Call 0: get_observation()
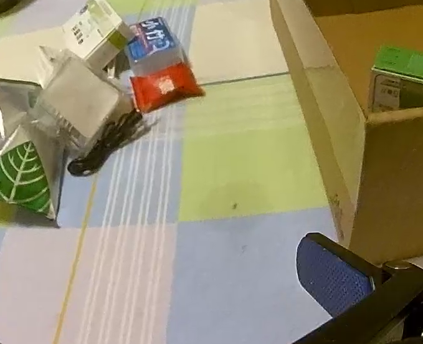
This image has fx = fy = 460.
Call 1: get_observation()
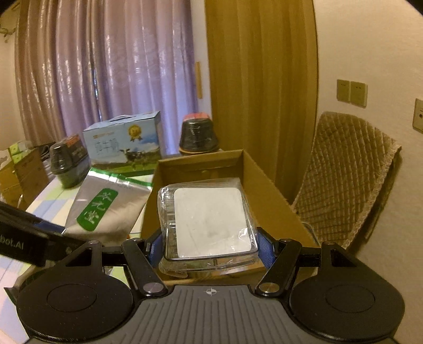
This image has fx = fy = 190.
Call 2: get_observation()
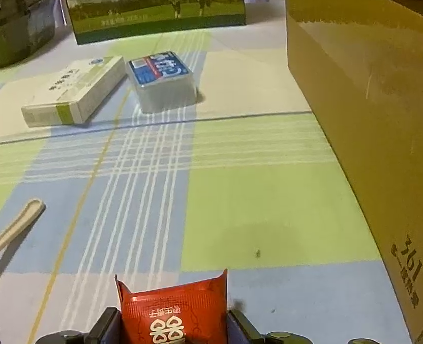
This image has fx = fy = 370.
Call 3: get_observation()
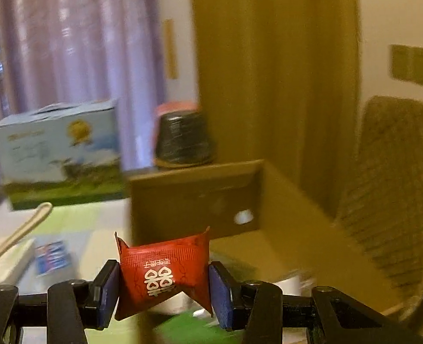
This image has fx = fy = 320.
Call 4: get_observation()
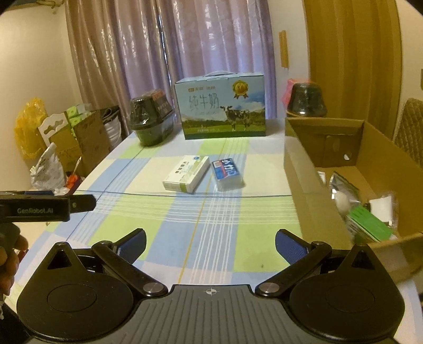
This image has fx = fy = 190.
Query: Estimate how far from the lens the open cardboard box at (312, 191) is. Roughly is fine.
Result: Roughly 9 inches from the viewpoint.
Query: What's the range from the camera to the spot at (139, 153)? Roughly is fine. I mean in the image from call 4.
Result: 25 inches from the camera.
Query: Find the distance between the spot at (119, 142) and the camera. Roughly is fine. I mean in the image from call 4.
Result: Around 62 inches.
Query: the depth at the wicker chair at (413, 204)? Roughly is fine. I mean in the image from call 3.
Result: It's 25 inches away.
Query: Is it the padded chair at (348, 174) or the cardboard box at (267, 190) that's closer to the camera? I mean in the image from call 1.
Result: Pretty sure it's the cardboard box.
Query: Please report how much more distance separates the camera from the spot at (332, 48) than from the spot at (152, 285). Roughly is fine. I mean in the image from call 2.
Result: That's about 2 inches.
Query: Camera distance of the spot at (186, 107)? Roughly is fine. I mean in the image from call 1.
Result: 56 inches.
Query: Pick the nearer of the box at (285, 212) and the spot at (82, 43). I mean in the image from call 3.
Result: The box at (285, 212), by the look of it.
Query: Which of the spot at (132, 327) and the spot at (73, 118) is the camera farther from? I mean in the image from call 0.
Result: The spot at (73, 118) is the more distant one.
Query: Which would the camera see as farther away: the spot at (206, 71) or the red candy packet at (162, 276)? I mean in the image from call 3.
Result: It's the spot at (206, 71).
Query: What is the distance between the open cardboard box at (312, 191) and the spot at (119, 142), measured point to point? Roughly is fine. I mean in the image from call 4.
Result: About 66 inches, straight-line.
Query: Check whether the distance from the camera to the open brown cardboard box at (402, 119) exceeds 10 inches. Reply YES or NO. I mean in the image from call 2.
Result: NO
